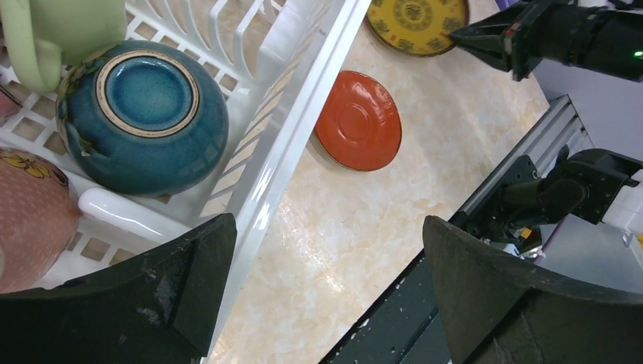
Would the right arm have the shorter reach to the pink cup, if arms stood at the photo's left and right edges?
Options: no | yes
no
Would a small pan to the right move the pink cup closer to the edge of the picture?
Options: no | yes
yes
Suppose a radar at the camera lens pinged once. Would the echo off the mug arrive before the echo off the pink cup?
Options: no | yes
no
If this scene were split into depth-ordered layers for compositing, would the layer for the mug sit above the layer for the pink cup?
Options: no | yes
no
